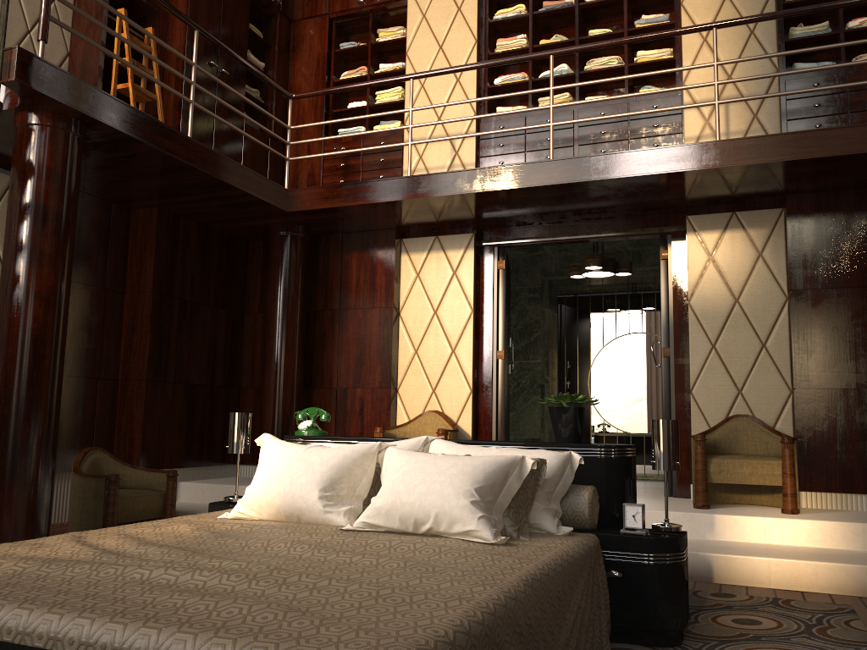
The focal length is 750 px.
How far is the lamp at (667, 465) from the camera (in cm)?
268.1
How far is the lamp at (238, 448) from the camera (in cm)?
333.1
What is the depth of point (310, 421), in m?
3.431
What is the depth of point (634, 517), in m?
2.569
